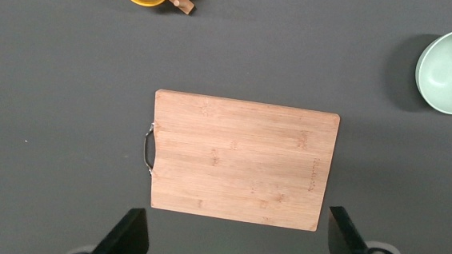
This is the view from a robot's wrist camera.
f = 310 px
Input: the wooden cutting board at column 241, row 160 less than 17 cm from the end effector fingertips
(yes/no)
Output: No
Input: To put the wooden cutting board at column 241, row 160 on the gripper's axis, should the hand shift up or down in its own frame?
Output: Down
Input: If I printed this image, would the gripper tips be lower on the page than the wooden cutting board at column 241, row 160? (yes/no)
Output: Yes
